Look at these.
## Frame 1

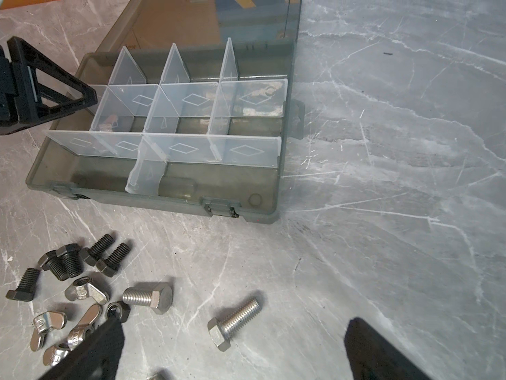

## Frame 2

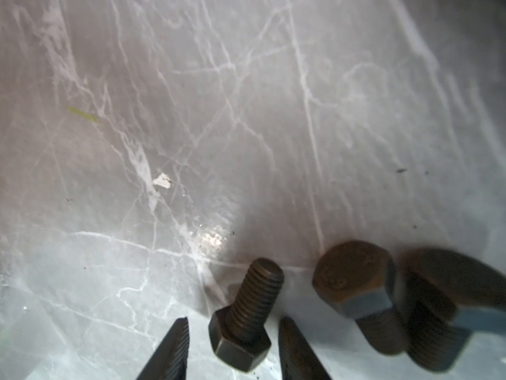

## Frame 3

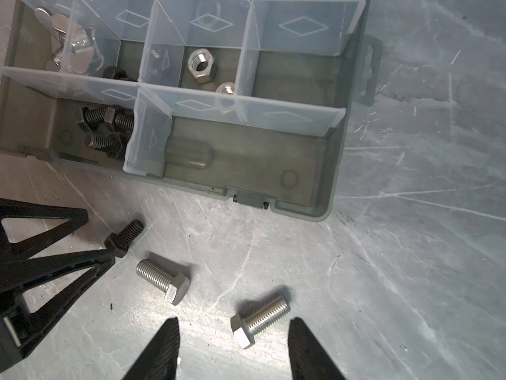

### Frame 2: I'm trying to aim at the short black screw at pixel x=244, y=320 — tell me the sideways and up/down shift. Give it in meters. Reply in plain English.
0.005 m right and 0.012 m up in the gripper's own frame.

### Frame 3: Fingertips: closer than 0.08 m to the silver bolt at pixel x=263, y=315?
Nope

